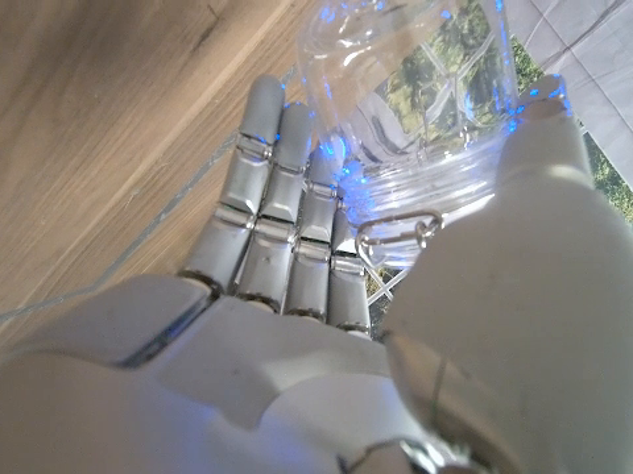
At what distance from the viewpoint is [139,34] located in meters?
0.199

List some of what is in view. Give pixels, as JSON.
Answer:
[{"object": "jar", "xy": [410, 91]}, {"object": "wire clasp", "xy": [397, 236]}]

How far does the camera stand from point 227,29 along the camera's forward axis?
0.231 meters

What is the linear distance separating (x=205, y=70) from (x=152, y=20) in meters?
0.057

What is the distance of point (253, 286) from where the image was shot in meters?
0.104

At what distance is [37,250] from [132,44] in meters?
0.230

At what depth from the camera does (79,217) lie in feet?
1.047

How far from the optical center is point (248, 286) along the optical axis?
10.3 centimetres

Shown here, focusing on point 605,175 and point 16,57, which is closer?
point 16,57

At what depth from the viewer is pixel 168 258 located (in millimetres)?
575

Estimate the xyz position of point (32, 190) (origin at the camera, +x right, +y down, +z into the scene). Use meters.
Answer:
(-0.209, -0.032, 0.254)

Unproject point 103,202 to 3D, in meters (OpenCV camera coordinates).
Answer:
(-0.203, -0.030, 0.319)

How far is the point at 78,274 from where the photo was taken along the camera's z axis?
414mm

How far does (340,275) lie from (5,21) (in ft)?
0.616

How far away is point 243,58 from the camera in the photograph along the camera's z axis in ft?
0.865

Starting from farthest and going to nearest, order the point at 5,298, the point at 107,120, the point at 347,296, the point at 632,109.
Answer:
the point at 632,109 → the point at 5,298 → the point at 107,120 → the point at 347,296
